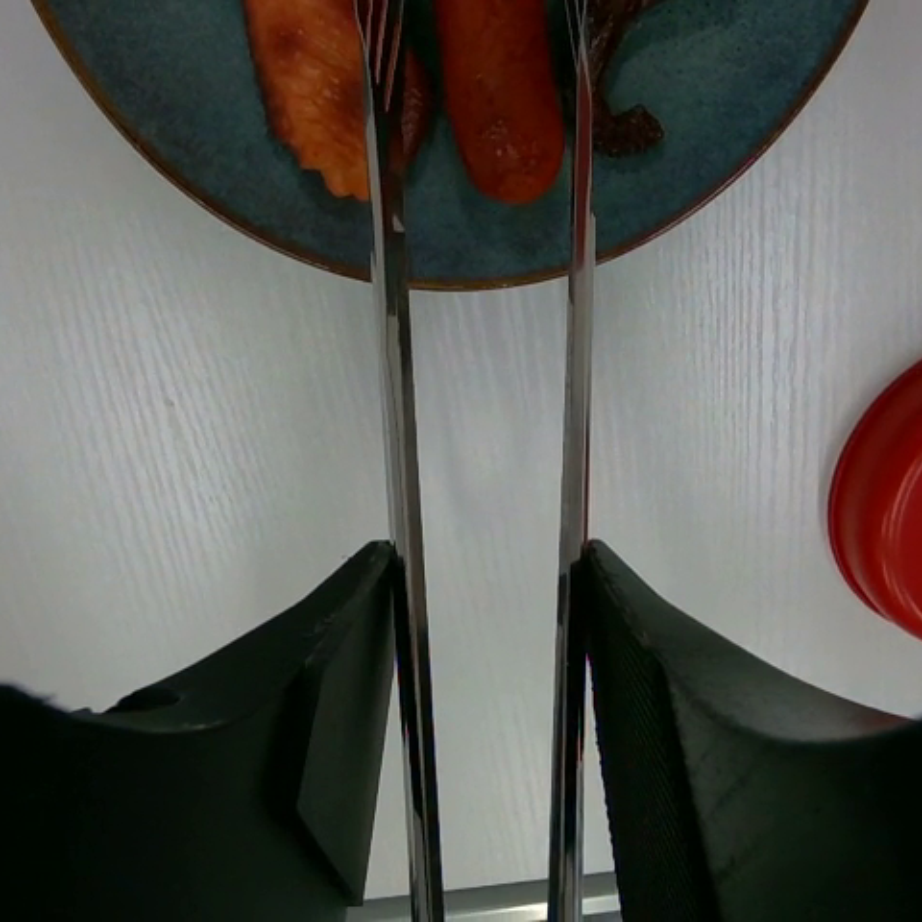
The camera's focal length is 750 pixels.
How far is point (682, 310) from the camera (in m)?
0.23
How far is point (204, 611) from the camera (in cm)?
26.0
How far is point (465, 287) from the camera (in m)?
0.20
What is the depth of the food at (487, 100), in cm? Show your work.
Physical size ~ 2.8 cm
Edges: (444, 105), (559, 94)
Size in the image = sqrt((559 - 444)**2 + (105 - 94)**2) = 116 px
Depth = focal length * physical size / size in the image = 750 * 2.8 / 116 = 18.1 cm
